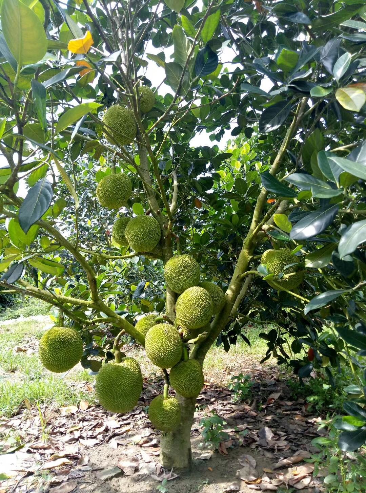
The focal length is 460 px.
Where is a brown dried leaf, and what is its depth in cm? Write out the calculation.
Pixel: (292, 459)
Opposite edges: (272, 467), (309, 452)
Span in the image = sqrt((309 - 272)^2 + (467 - 452)^2) = 40 px
Physical span: about 19.5 cm
Distance = focal length * physical span / span in the image = 460 * 19.5 / 40 = 224.2 cm
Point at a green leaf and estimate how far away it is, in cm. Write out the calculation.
Pixel: (35, 204)
Opposite edges: (21, 229), (47, 180)
Span in the image = sqrt((47 - 21)^2 + (229 - 180)^2) = 55 px
Physical span: about 15.4 cm
Distance = focal length * physical span / span in the image = 460 * 15.4 / 55 = 128.8 cm
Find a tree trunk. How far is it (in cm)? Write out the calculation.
Pixel: (179, 439)
Opposite edges: (172, 468), (188, 399)
Span in the image = sqrt((188 - 172)^2 + (468 - 399)^2) = 71 px
Physical span: about 32.5 cm
Distance = focal length * physical span / span in the image = 460 * 32.5 / 71 = 210.6 cm
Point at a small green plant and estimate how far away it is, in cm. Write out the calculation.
Pixel: (213, 431)
Opposite edges: (213, 411), (213, 448)
Span in the image = 448 - 411 = 37 px
Physical span: about 20.0 cm
Distance = focal length * physical span / span in the image = 460 * 20.0 / 37 = 248.6 cm
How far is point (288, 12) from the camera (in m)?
1.622
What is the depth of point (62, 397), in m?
3.241
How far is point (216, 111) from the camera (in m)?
2.314
